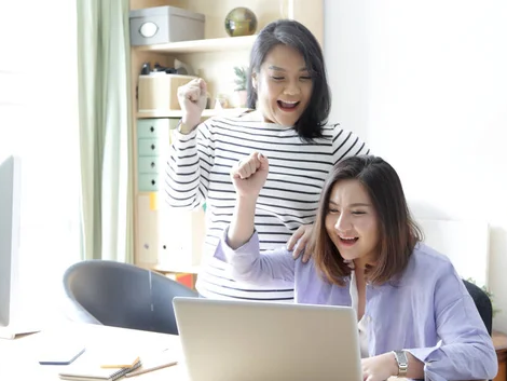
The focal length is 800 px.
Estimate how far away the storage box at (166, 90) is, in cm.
376.8
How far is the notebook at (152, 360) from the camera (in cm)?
178.2
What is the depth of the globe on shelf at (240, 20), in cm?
359.0
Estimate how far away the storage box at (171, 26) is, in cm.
371.8
